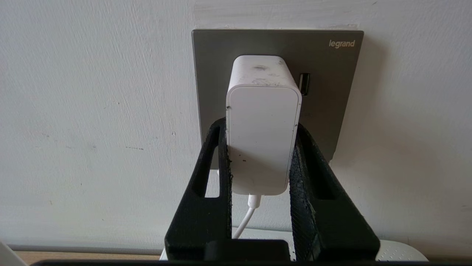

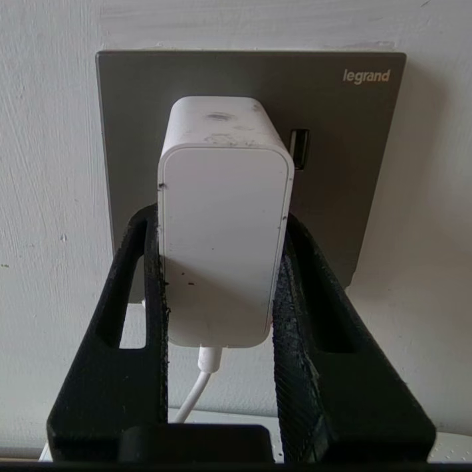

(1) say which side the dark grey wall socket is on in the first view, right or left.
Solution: Right.
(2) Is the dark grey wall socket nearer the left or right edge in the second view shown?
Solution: Right.
